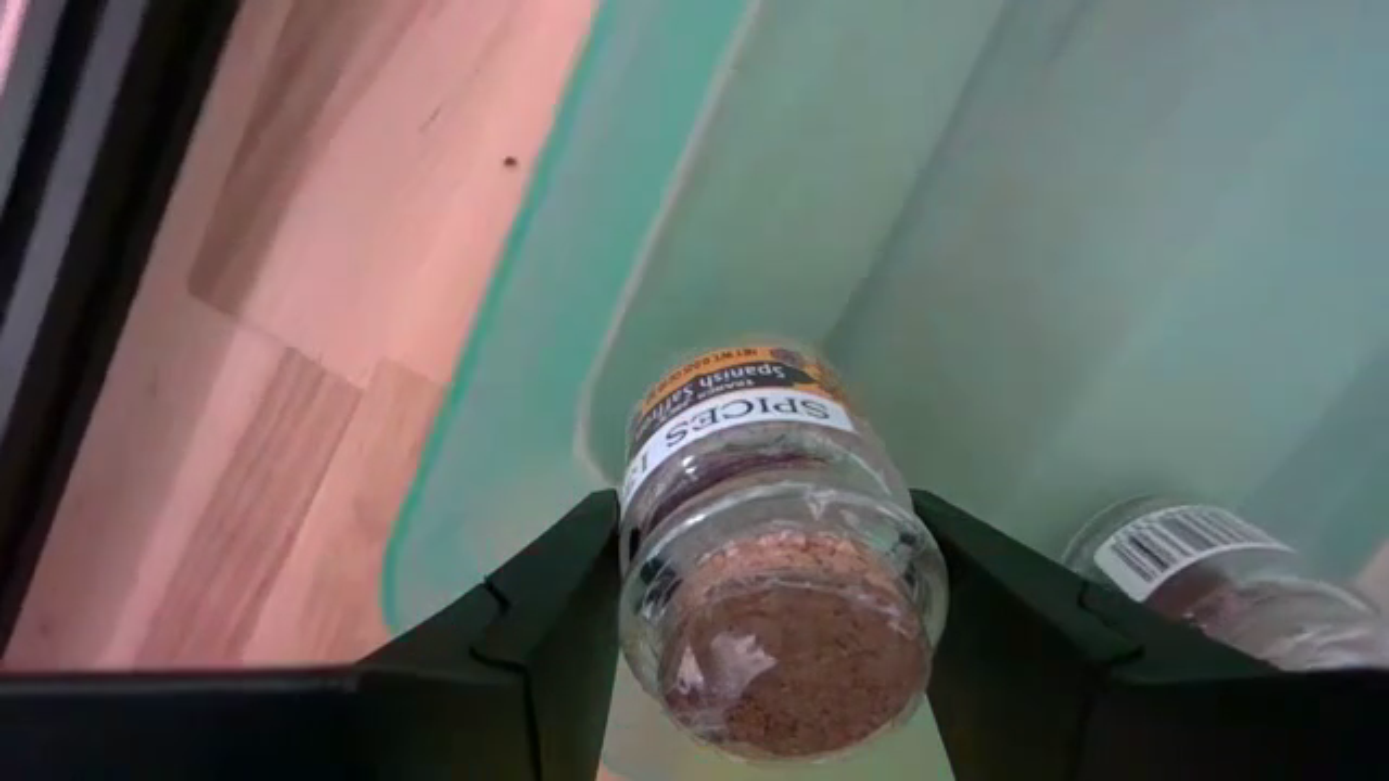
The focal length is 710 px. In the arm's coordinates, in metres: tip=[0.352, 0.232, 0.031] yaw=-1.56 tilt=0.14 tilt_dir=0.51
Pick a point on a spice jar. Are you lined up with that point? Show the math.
Spice jar: pixel (765, 521)
Where the gripper would land: (765, 520)
Offset right in the image ≈ -0.001 m
Offset up in the image ≈ 0.014 m
Image right, in the arm's axes = (cos(yaw), sin(yaw)) = (cos(-1.56), sin(-1.56)) = (0.011, -1.000)
Image up, in the arm's axes = (-sin(yaw), cos(yaw)) = (1.000, 0.011)
Move = offset right · image right + offset up · image up = -0.001 · (0.011, -1.000) + 0.014 · (1.000, 0.011) = (0.014, 0.001) m
Goal = tip + move = (0.352, 0.232) + (0.014, 0.001) = (0.366, 0.233) m
Length of the move = √(0.014² + 0.001²) = 0.014 m
Lined up (within 0.02 m)? 0.014 < 0.02, so yes
